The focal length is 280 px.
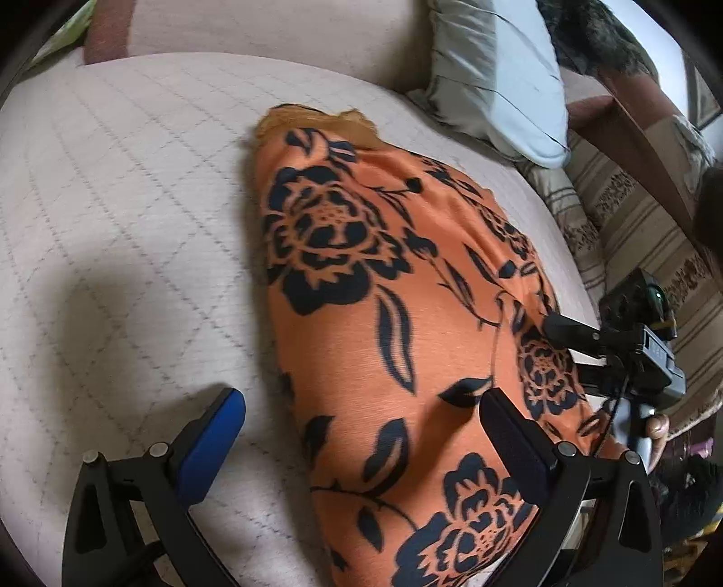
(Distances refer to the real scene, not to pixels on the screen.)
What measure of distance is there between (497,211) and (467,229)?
0.063 metres

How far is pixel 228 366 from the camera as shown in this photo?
11.2 centimetres

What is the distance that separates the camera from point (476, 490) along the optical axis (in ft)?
0.301

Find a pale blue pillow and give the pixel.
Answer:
(493,77)

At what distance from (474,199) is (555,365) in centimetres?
13.3

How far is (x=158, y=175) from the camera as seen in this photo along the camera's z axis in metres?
0.116

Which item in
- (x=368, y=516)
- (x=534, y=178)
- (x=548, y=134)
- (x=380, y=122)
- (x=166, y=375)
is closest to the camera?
(x=368, y=516)

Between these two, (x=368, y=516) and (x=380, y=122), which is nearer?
(x=368, y=516)

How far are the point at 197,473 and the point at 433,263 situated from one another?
12.6 centimetres

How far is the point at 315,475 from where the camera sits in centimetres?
8.8

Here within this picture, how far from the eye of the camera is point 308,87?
0.695 feet

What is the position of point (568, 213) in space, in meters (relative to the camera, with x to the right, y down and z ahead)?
(0.411, -0.193, 0.414)

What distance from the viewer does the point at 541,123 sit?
0.297m

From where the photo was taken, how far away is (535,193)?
0.423 metres

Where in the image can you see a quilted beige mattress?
(113,226)

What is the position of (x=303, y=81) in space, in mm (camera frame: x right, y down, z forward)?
(-60, -242, 215)

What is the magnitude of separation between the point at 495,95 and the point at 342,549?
1.318ft

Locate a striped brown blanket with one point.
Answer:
[633, 226]

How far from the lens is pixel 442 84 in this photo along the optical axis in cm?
25.9

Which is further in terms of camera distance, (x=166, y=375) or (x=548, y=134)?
(x=548, y=134)
